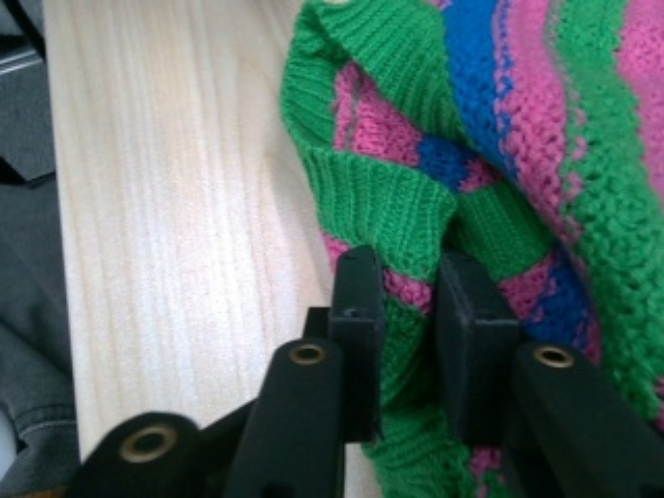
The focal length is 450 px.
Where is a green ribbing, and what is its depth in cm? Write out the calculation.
Location: (623, 245)
Edges: (573, 216), (656, 199)
Apparent span = sqrt((656 - 573)^2 + (216 - 199)^2) = 85 px
True span: about 1.3 cm
Distance from the camera = focal length * true span / apparent span = 450 * 1.3 / 85 = 6.9 cm
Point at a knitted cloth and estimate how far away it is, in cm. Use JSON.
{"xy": [555, 135], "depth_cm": 7.4}
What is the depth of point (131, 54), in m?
0.163
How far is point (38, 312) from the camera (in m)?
0.230
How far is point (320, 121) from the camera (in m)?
0.114
